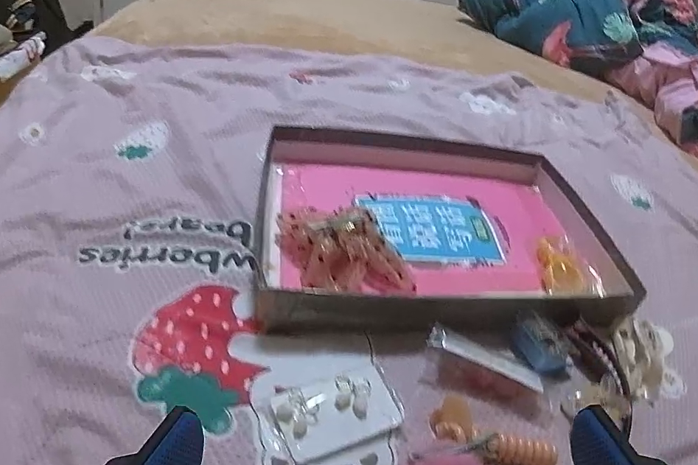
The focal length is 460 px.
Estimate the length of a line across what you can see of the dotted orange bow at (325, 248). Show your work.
Actual size ≈ 8.9 cm
Edges: (280, 247), (396, 251)
Size in the image = √((396 - 280)² + (251 - 247)²) = 116 px
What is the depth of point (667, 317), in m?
0.368
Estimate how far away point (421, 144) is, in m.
0.457
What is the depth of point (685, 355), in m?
0.333
